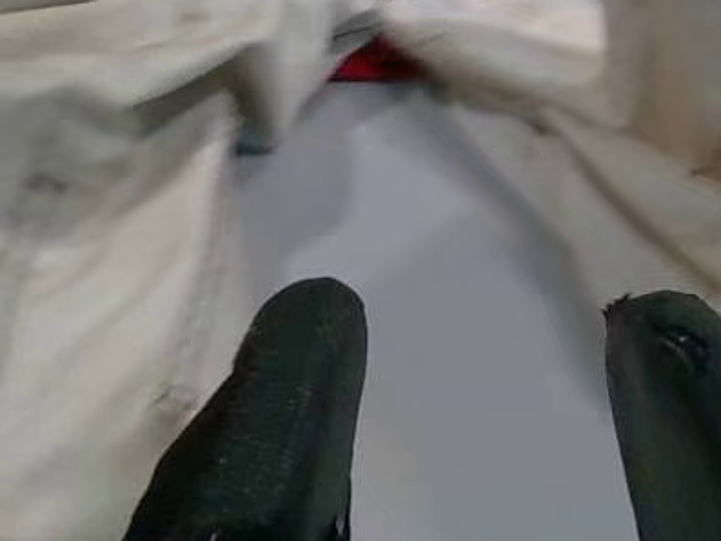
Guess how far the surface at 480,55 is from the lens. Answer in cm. 34.4 centimeters
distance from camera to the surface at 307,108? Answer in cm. 34.8 centimeters
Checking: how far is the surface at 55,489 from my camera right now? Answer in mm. 148 millimeters
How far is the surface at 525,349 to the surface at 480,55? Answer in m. 0.169 meters
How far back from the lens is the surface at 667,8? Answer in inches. 8.7 inches
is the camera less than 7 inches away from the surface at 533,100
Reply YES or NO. NO
